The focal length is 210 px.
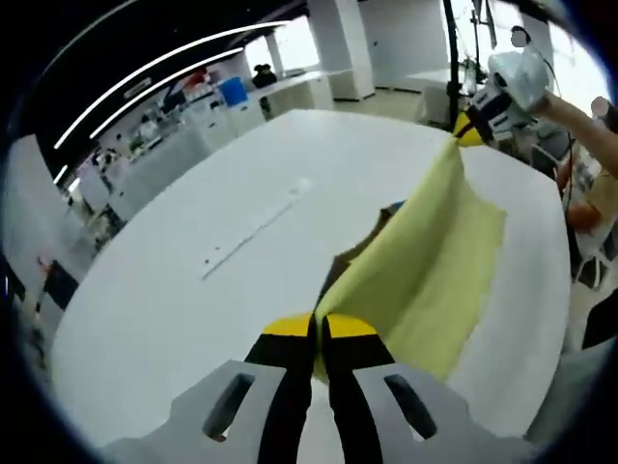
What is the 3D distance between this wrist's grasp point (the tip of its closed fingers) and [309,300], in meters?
0.141

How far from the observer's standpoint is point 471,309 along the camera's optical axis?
186 mm

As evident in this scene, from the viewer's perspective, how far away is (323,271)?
28.4 centimetres

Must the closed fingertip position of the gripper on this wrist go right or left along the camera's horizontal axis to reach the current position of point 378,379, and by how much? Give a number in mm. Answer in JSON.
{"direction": "right", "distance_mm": 23}

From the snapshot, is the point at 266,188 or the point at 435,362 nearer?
the point at 435,362

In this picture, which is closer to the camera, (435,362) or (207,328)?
(435,362)

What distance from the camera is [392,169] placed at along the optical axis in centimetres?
41.5

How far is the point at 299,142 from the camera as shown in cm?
61.1

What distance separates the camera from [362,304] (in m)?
0.137

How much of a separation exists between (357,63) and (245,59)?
143.70 inches

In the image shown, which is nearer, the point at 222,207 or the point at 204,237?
the point at 204,237

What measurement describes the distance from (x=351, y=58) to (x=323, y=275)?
4272 mm

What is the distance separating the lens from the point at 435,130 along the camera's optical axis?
0.523 m

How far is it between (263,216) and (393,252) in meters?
0.298

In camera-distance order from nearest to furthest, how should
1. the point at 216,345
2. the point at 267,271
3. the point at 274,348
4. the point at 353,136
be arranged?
the point at 274,348
the point at 216,345
the point at 267,271
the point at 353,136

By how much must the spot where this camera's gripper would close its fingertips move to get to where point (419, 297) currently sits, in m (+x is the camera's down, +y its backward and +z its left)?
(0.028, -0.076, -0.117)

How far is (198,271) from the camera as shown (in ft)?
1.090

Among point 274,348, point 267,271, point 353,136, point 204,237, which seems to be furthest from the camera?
point 353,136

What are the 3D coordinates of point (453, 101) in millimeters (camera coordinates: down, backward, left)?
(-479, -547, -520)

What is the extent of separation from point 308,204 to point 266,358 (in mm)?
337

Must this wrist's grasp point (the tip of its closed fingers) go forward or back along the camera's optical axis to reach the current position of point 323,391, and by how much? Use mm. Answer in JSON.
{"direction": "forward", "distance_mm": 48}

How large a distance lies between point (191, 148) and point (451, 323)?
3.377 feet

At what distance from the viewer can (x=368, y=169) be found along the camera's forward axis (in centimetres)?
43.1

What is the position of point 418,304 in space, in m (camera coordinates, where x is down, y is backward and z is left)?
(0.087, -0.197, -0.112)

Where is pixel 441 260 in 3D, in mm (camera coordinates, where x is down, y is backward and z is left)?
(42, -221, -155)

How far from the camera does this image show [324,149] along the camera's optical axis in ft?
1.777

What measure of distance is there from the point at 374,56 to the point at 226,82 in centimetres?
360.0
